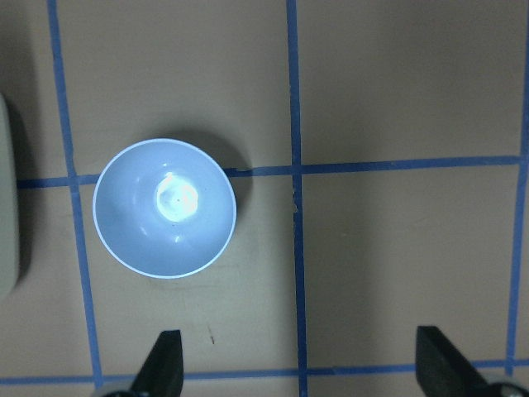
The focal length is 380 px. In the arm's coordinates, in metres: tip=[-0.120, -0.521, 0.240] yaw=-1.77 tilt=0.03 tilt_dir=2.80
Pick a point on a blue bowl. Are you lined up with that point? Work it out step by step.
Blue bowl: at (164, 208)
Going straight down, the gripper lands at: (280, 219)
Error right in the picture ~ -0.126 m
Error up in the picture ~ 0.014 m
Picture right, in the arm's axes = (cos(yaw), sin(yaw)) = (cos(-1.77), sin(-1.77)) = (-0.198, -0.980)
Picture up, in the arm's axes = (-sin(yaw), cos(yaw)) = (0.980, -0.198)
Move = error right * picture right + error up * picture up = -0.126 * (-0.198, -0.980) + 0.014 * (0.980, -0.198) = (0.039, 0.121) m
Target = tip + move = (-0.120, -0.521) + (0.039, 0.121) = (-0.081, -0.400) m
Length of the move = sqrt(0.039**2 + 0.121**2) = 0.127 m
Lined up (within 0.02 m)? 0.127 >= 0.02, so no
